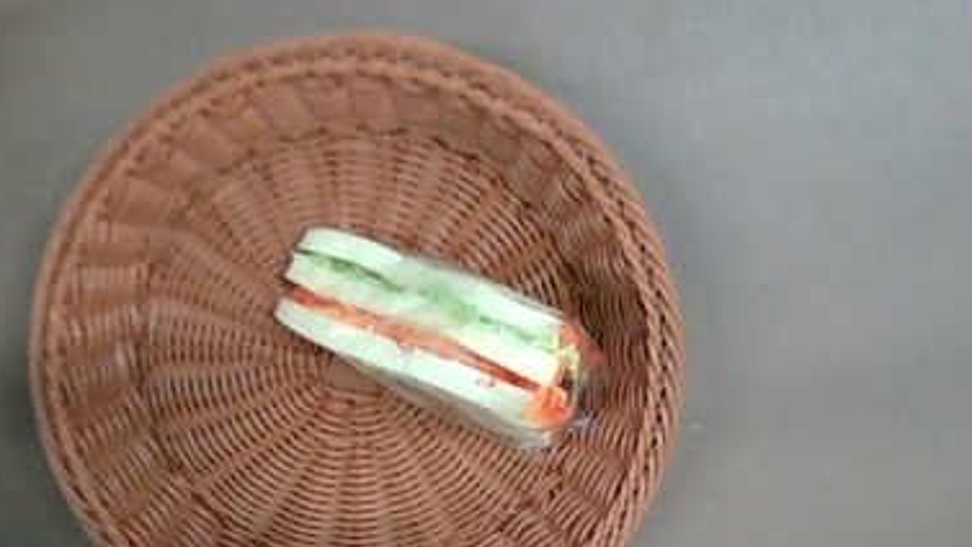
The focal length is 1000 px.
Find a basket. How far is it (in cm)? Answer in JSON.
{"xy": [320, 525], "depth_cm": 51.3}
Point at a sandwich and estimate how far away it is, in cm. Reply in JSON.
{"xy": [462, 344], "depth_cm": 39.5}
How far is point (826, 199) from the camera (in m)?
0.48
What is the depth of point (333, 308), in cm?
43.9
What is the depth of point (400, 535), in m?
0.51
